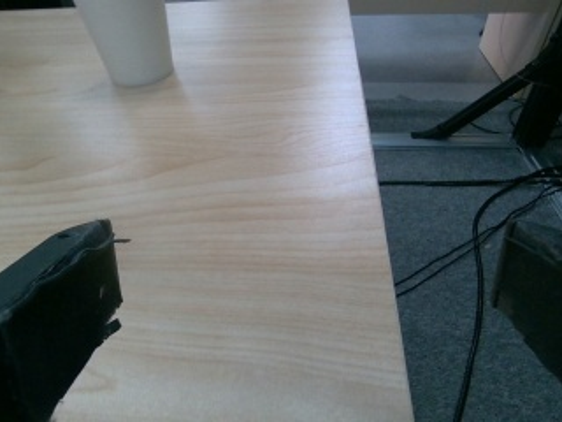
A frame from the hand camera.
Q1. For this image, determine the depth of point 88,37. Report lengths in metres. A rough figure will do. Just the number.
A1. 0.41

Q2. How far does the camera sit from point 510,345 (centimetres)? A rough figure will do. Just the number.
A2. 80

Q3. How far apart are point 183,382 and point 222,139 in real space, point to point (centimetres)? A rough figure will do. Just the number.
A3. 15

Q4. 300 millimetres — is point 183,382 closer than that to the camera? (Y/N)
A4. Y

